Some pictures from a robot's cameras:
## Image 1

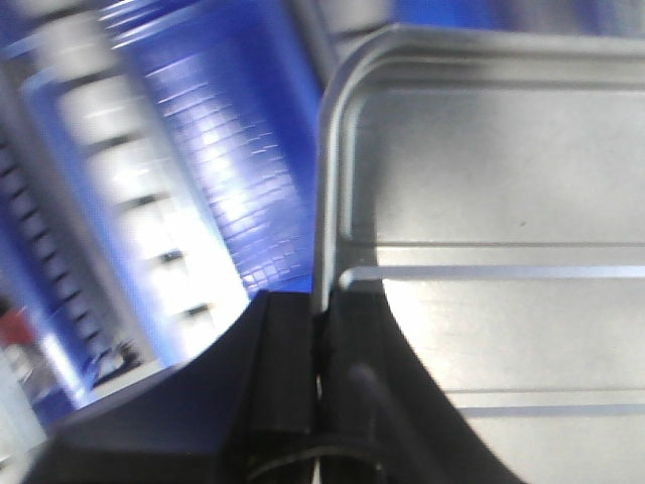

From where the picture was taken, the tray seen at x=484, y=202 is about 132 mm away.
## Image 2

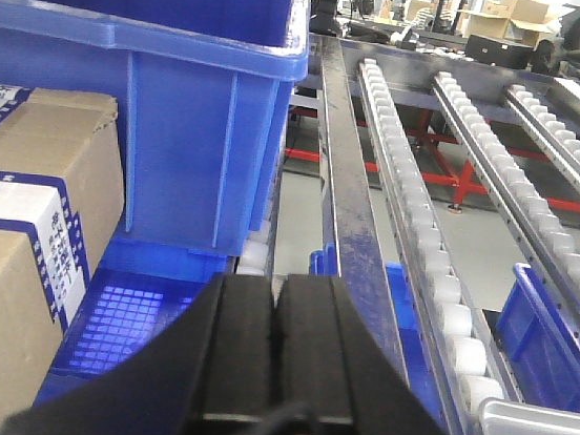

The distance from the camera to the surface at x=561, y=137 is 837 mm.
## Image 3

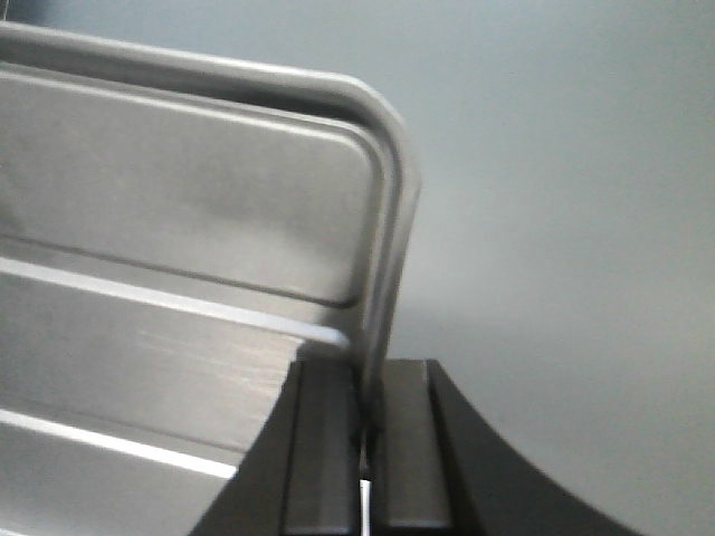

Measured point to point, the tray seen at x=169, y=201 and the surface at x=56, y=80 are 35 mm apart.
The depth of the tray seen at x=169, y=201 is 117 mm.
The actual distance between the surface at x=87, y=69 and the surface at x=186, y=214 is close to 36 mm.
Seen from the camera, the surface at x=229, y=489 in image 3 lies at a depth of 73 mm.
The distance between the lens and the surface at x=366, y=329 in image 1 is 96 mm.
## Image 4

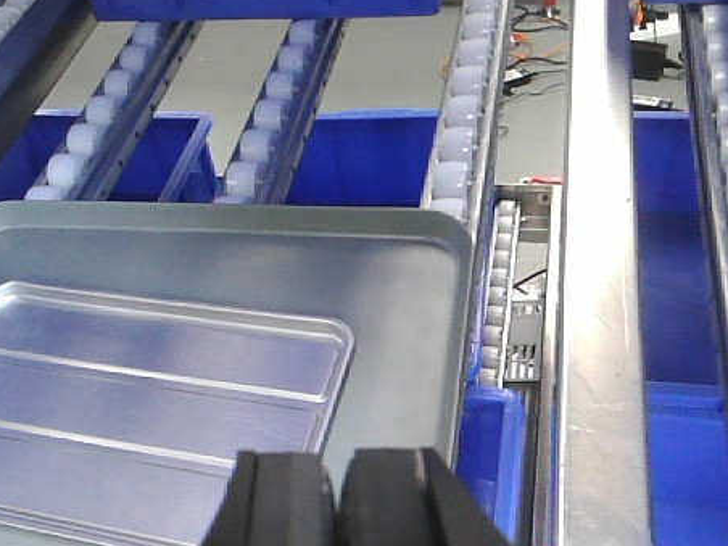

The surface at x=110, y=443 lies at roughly 396 mm from the camera.
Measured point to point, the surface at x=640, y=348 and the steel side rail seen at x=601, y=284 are 41 mm apart.
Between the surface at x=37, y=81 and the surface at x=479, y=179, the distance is 376 mm.
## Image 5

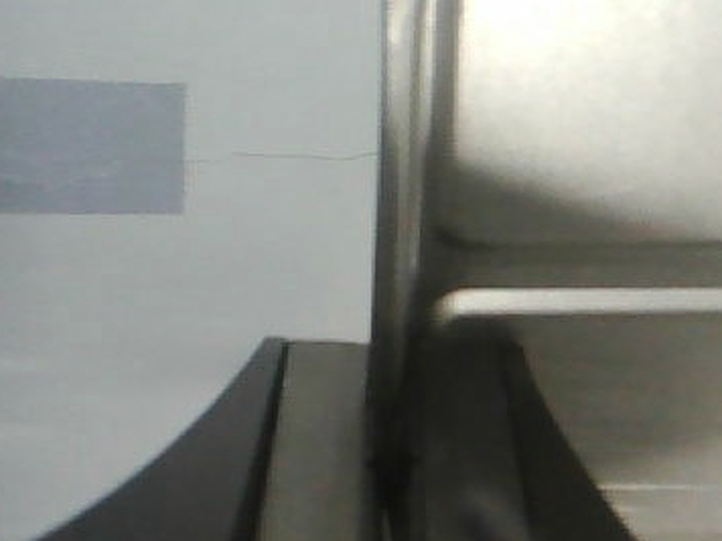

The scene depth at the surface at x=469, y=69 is 119 mm.
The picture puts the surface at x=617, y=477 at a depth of 139 mm.
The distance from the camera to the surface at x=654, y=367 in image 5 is 134 mm.
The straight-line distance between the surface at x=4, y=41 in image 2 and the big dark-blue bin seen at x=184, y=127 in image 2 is 118 mm.
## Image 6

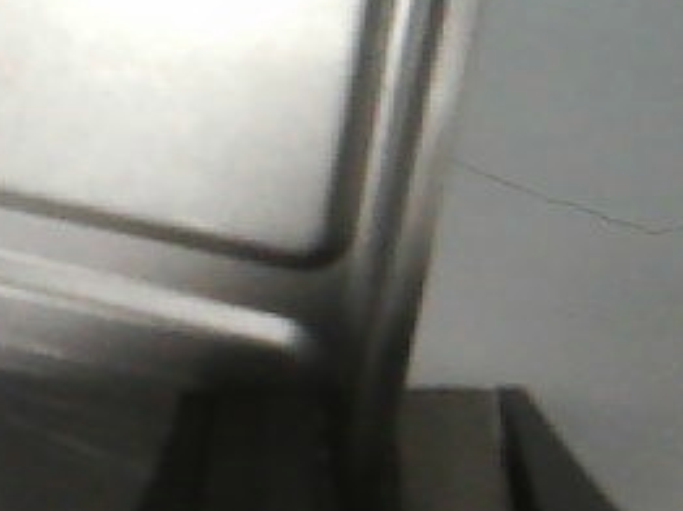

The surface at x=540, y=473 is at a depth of 99 mm.
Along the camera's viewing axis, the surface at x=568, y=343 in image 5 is 129 mm out.
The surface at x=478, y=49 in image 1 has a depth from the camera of 112 mm.
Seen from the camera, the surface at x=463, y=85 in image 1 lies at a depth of 121 mm.
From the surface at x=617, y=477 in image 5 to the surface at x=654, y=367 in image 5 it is 16 mm.
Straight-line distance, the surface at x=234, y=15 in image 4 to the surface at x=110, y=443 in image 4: 425 mm.
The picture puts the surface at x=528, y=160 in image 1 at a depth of 130 mm.
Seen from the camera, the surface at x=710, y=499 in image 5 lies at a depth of 143 mm.
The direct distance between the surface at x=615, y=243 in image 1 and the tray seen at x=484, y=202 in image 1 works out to 39 mm.
